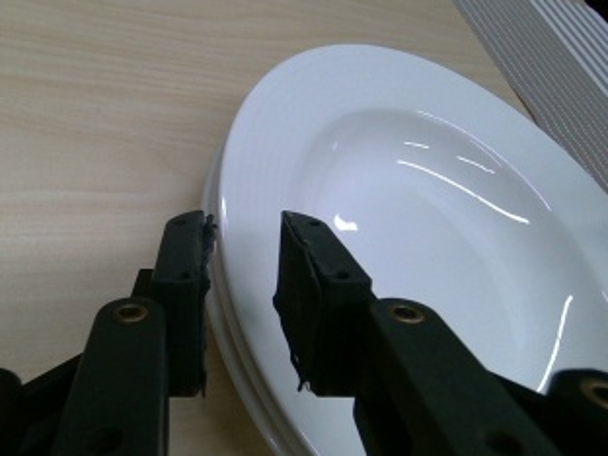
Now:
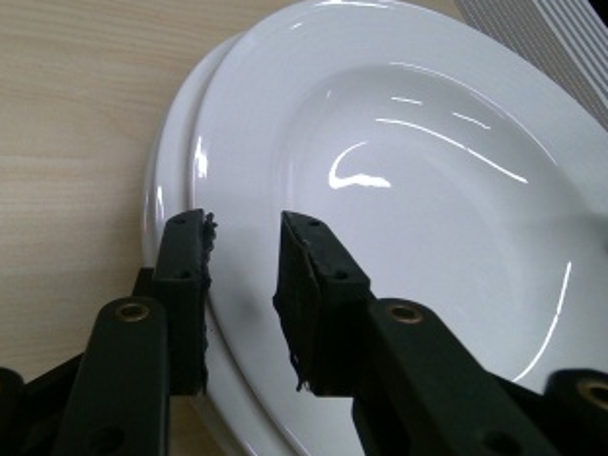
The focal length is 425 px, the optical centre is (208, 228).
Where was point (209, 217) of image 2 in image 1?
moved
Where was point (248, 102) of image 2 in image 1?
[292, 140]
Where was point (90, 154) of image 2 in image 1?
[145, 189]
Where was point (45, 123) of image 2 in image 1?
[105, 161]
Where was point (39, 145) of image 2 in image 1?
[101, 181]
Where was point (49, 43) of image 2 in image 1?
[107, 90]
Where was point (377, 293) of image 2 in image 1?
hidden
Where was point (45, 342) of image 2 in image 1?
hidden
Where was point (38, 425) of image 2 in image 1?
on the gripper
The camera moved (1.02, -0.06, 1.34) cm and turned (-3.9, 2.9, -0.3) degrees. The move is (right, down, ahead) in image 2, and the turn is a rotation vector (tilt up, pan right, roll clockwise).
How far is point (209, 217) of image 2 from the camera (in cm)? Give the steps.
Same point in image 1: it moved, so can't triangulate
Estimated depth ~ 10.8 cm
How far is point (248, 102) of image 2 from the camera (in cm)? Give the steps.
Same point in image 1: (292, 140)
Lens distortion: small
With the camera's turn undone = (292, 140) rotated by (3.9, -2.9, 0.3) degrees = (272, 111)
Disparity in x = 272 - 248 = 24 px
Pixels from centre = 272 - 208 = 64 px
Depth = (focal length * move right - pixels from centre * move ahead) / disparity = (425 * 1.02 - 64 * 1.34) / 24 = (433.5 - 85.76) / 24 = 347.74 / 24 = 14.5 cm
